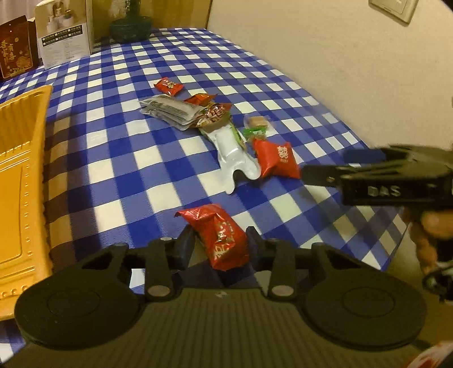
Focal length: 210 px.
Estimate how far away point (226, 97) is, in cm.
32.7
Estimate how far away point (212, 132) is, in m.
0.236
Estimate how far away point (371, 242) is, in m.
0.198
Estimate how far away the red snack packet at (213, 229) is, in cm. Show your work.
True span ≈ 5.1 cm
Opposite edges: (197, 207), (240, 266)
Span in pixels = √((240 - 197)² + (266 - 207)²) = 73 px
Depth = focal length · true span / span in pixels = 210 · 5.1 / 73 = 14.7 cm
